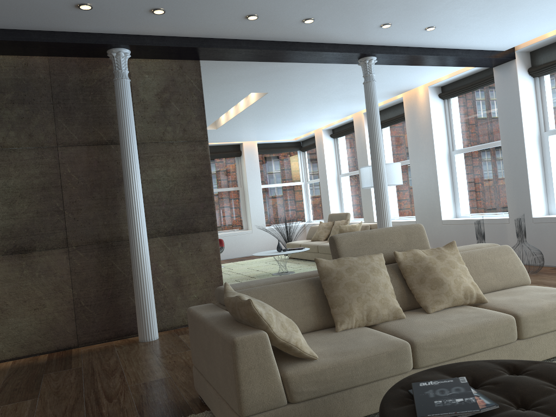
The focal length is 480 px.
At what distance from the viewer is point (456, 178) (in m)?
8.37

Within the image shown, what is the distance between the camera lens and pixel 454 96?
8.16m

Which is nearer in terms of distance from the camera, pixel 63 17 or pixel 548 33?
pixel 63 17

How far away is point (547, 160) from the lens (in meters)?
6.76

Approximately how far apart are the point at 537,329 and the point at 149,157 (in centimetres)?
388

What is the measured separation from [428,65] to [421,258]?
4.12 meters

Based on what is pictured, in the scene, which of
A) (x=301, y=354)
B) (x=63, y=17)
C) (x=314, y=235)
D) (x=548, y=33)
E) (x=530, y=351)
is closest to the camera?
(x=301, y=354)

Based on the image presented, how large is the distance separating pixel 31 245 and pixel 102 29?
2.16m

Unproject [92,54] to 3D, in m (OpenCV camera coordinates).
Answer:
(-1.85, -1.54, 4.81)

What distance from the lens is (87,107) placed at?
16.1ft

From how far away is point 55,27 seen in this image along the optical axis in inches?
171

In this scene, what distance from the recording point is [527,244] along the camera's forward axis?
22.3 ft

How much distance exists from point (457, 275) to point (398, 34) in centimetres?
330

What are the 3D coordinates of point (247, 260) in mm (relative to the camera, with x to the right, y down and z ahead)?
(-724, 1237, 11371)

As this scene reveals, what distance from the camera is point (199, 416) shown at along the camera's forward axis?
277 centimetres

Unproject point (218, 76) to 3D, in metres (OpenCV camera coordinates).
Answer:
(-0.80, -1.75, 6.41)

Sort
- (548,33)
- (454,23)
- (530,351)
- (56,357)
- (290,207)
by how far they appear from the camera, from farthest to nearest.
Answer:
1. (290,207)
2. (548,33)
3. (454,23)
4. (56,357)
5. (530,351)

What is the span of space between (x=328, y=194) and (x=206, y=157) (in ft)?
22.6

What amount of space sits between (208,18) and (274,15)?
2.04 feet

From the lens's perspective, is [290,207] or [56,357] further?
[290,207]

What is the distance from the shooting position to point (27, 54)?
4.62 m

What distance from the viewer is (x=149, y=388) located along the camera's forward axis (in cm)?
339

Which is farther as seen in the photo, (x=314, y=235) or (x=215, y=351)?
(x=314, y=235)
